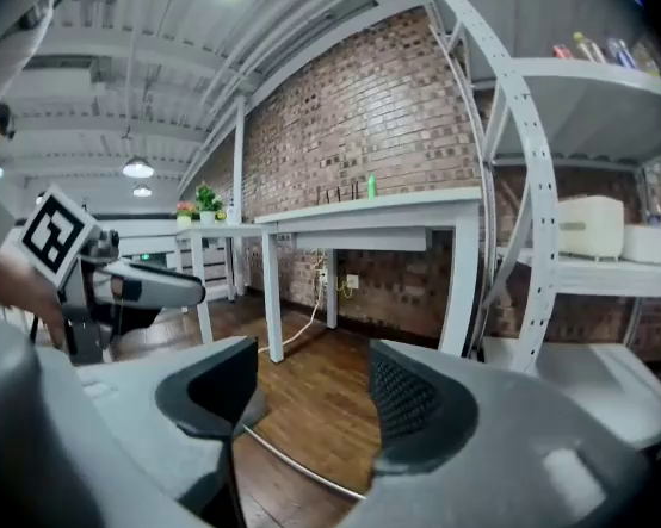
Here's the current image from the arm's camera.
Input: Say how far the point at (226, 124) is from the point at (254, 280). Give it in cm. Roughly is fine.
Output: 254 cm
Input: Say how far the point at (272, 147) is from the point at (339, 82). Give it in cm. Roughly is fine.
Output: 87 cm
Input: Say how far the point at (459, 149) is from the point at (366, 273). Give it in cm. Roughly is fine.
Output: 86 cm
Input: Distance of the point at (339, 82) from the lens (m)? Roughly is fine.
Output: 0.99 m
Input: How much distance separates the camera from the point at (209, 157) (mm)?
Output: 2641 mm
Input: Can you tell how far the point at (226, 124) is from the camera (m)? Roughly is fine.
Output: 2.08 m
